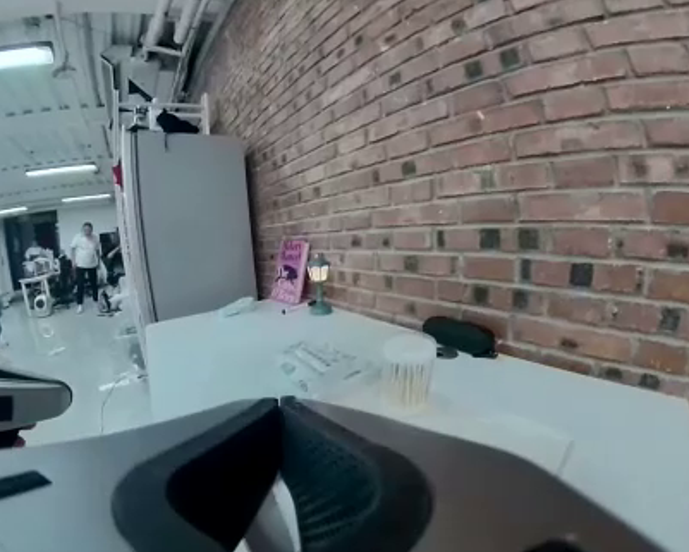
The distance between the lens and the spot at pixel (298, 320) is 0.77m.
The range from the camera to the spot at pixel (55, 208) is 2.55m.
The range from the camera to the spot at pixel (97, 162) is 2.86m.
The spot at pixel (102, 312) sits 2.89m from the camera.
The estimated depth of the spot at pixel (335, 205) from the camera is 0.83m.
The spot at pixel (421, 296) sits 0.66m from the camera.
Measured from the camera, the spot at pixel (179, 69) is 1.49m away.
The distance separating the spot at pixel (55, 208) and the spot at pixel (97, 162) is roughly 1.09m.
